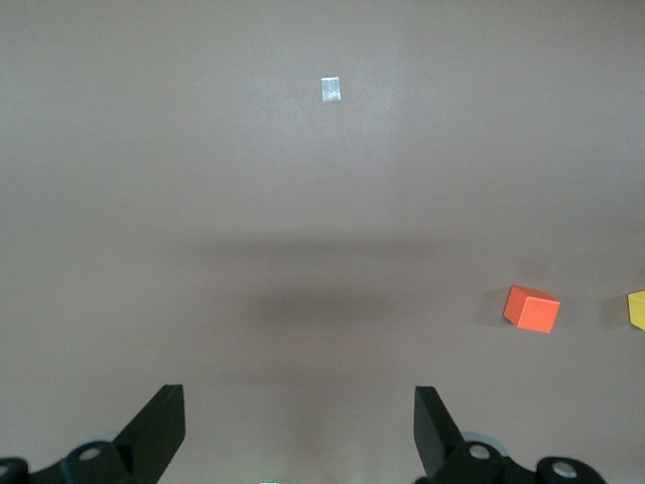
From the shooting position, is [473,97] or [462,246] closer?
[473,97]

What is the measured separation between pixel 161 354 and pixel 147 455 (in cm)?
54.5

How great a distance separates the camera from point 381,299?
594 mm

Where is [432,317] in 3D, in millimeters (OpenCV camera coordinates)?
(165, 109, 600)

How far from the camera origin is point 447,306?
59.6cm

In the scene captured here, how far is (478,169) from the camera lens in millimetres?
550

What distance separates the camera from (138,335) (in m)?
0.607

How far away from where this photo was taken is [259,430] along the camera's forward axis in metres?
0.645

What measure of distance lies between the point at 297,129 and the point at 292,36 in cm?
11.8

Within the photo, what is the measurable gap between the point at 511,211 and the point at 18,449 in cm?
88.2

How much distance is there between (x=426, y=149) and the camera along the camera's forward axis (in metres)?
0.544

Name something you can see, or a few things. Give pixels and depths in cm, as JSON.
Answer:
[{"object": "orange cube", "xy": [530, 309], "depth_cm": 54.7}]

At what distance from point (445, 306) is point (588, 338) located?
23.5 cm

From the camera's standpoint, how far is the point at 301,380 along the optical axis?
0.624m

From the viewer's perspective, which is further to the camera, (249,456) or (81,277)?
(249,456)

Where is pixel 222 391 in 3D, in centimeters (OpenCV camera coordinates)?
(-16.7, 23.5, 62.9)

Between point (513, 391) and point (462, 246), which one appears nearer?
point (462, 246)

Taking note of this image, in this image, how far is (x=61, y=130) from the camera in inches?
21.18
